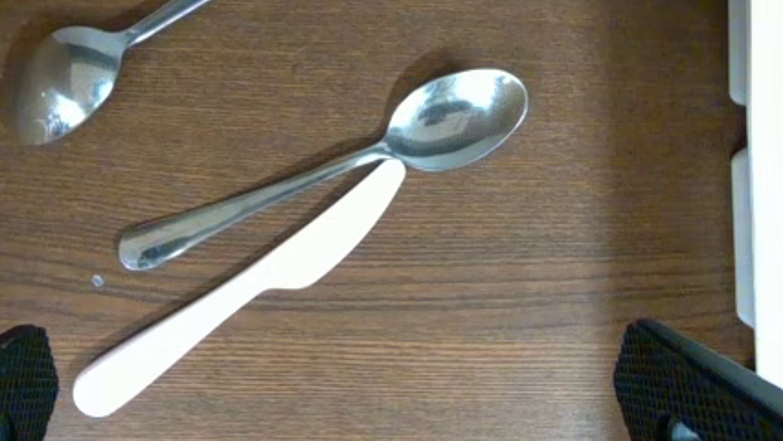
What's the distance to the pale plastic knife located at [124, 372] from the camera position?
26.3 centimeters
lateral delta fingertips to the pale plastic knife located at [124, 372]
9.5 centimeters to the left
Left/right offset of the spoon located at [462, 113] with respect to the end effector?
5.7 centimeters to the right
How far is the spoon located at [462, 113] in front of your fingers, counting only the direction they point?
18.6 centimeters
